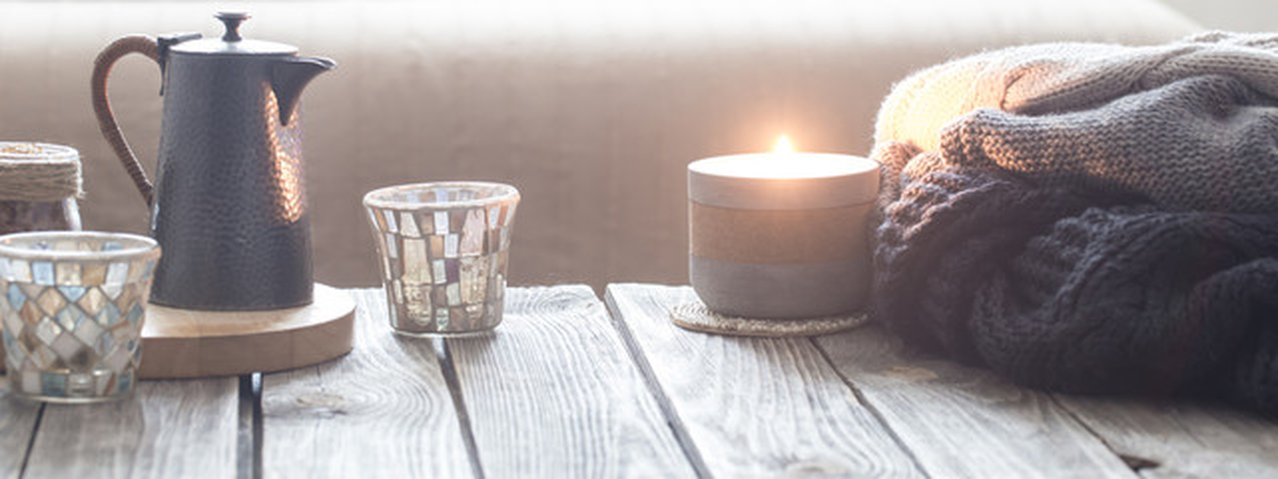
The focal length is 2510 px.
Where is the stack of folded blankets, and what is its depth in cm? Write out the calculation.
Pixel: (1087, 216)
Endpoints: (884, 192), (1275, 236)
Apparent size = √((1275 - 884)² + (236 - 192)²) = 393 px
Actual size ≈ 21.4 cm
Distance from the camera = focal length × actual size / apparent size = 2510 × 21.4 / 393 = 136.7 cm
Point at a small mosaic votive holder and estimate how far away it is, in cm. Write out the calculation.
Pixel: (443, 254)
Endpoints: (441, 182), (445, 334)
Apparent size = √((445 - 441)² + (334 - 182)²) = 152 px
Actual size ≈ 8.7 cm
Distance from the camera = focal length × actual size / apparent size = 2510 × 8.7 / 152 = 143.7 cm
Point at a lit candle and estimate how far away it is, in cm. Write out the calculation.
Pixel: (780, 232)
Endpoints: (690, 240), (866, 226)
Apparent size = √((866 - 690)² + (240 - 226)²) = 177 px
Actual size ≈ 10.3 cm
Distance from the camera = focal length × actual size / apparent size = 2510 × 10.3 / 177 = 146.1 cm
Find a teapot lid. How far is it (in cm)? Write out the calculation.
Pixel: (232, 40)
Endpoints: (172, 46), (296, 48)
Apparent size = √((296 - 172)² + (48 - 46)²) = 124 px
Actual size ≈ 7.0 cm
Distance from the camera = focal length × actual size / apparent size = 2510 × 7.0 / 124 = 141.7 cm
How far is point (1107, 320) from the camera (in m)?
1.321
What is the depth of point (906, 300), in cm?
143.1
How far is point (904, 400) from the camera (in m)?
1.336
